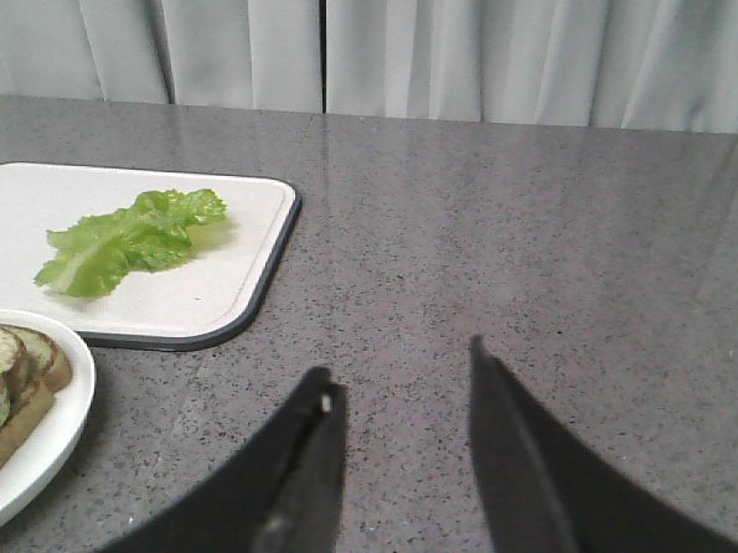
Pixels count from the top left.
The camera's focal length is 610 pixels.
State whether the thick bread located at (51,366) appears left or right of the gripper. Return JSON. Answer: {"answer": "left"}
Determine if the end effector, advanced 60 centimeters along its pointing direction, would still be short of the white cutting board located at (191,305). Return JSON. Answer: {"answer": false}
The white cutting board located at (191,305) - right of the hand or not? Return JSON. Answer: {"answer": false}
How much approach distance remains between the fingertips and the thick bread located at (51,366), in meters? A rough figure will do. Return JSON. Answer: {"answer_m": 0.21}
